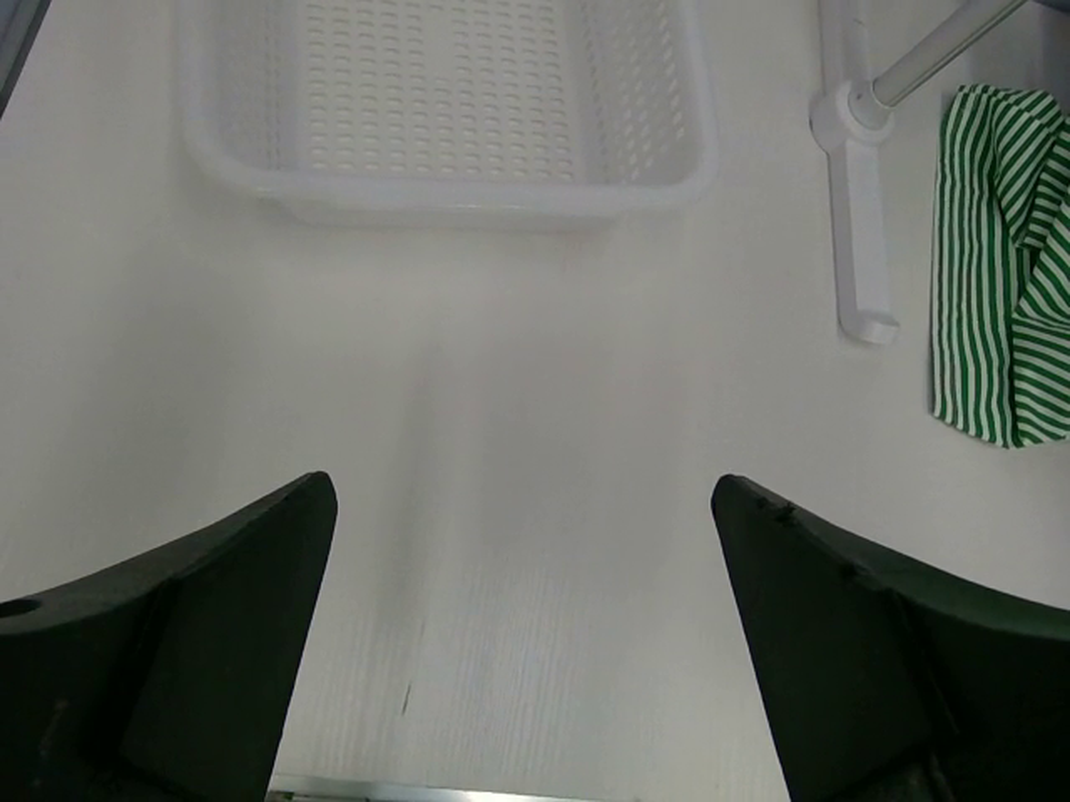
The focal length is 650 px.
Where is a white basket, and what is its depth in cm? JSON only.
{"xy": [395, 112], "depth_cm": 41.4}
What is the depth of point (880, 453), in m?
0.45
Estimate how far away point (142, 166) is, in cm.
37.1
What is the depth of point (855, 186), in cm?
47.8
